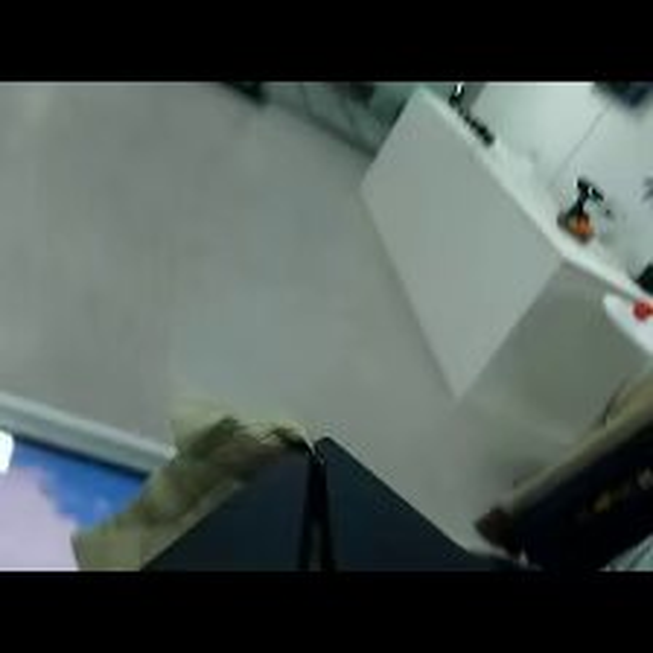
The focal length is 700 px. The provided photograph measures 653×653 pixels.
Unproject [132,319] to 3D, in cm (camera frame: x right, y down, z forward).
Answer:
(-33.1, -3.7, 135.0)

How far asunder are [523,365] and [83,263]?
1.124 m

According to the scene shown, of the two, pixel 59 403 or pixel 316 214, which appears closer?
pixel 59 403

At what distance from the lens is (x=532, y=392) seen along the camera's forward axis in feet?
6.148

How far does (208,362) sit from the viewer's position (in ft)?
4.461

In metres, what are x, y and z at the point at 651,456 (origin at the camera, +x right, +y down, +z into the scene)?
(0.508, 0.173, 1.025)

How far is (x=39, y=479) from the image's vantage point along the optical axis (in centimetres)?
87.4

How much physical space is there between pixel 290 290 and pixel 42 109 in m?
0.885

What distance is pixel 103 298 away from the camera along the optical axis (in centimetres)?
135.6

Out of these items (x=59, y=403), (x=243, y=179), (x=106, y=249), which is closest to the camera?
(x=59, y=403)

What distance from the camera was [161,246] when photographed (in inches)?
65.40

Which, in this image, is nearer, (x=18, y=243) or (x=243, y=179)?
(x=18, y=243)

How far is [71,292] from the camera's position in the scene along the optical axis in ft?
4.324

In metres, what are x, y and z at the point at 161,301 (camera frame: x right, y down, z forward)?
(-0.296, -0.076, 1.457)

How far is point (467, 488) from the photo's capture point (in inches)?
56.59

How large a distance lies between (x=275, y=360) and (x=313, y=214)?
1.056m

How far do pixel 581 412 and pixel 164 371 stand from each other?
48.23 inches

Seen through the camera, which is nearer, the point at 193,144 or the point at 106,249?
the point at 106,249

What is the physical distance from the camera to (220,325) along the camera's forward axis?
1498mm

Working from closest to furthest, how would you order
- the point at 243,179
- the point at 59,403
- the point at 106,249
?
1. the point at 59,403
2. the point at 106,249
3. the point at 243,179

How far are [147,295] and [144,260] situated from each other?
143mm

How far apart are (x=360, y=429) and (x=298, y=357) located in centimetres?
23.1

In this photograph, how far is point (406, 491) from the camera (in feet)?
4.338
